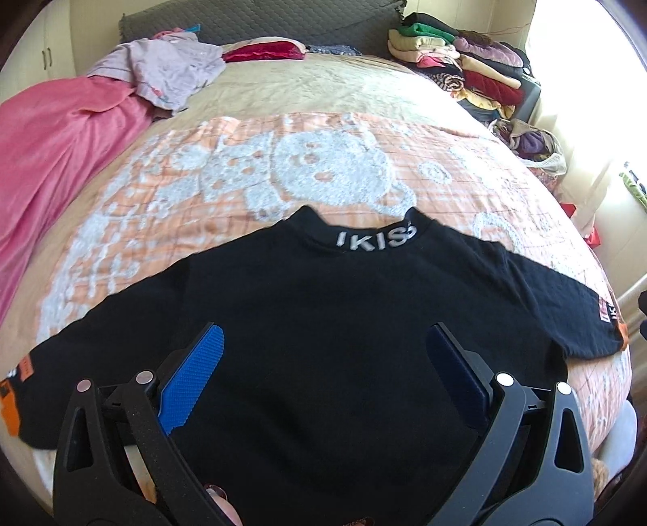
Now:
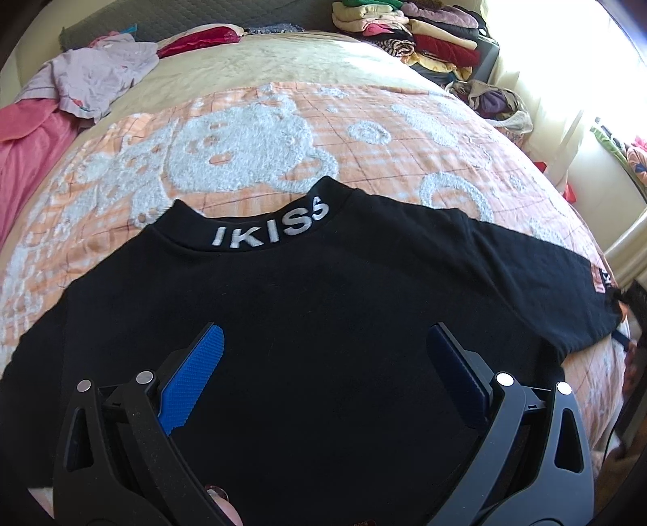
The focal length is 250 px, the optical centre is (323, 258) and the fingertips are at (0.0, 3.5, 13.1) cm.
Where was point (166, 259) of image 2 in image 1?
[301, 249]
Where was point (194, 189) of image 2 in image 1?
[307, 198]
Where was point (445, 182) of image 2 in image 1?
[490, 220]
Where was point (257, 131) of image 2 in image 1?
[350, 158]
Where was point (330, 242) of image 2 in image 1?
[418, 253]
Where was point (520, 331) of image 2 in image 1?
[535, 334]
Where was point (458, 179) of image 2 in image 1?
[500, 218]
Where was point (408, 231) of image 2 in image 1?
[467, 253]
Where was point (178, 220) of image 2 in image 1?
[310, 221]
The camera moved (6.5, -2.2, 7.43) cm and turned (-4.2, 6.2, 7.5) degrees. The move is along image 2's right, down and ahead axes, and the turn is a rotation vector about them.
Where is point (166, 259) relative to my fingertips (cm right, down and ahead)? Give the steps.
Same point in image 1: (301, 249)
Lens distortion: too large to triangulate
Depth by eye: about 15.4 cm
Right of the camera: about -11.3 cm
Down from the camera: about 0.1 cm
From the fingertips = (right, down, depth) - fingertips = (-11.3, 0.1, 15.4) - (0.0, 3.5, 13.1) = (-11.3, -3.4, 2.3) cm
If I closed now, would that point be between the fingertips? no
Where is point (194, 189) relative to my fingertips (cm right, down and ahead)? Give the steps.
Same point in image 1: (307, 198)
Lens distortion: too large to triangulate
Depth by eye: about 21.9 cm
Right of the camera: about -12.8 cm
Down from the camera: about -6.9 cm
From the fingertips = (right, down, depth) - fingertips = (-12.8, -6.9, 21.9) - (0.0, 3.5, 13.1) = (-12.8, -10.4, 8.8) cm
If I closed now, would that point be between the fingertips? no
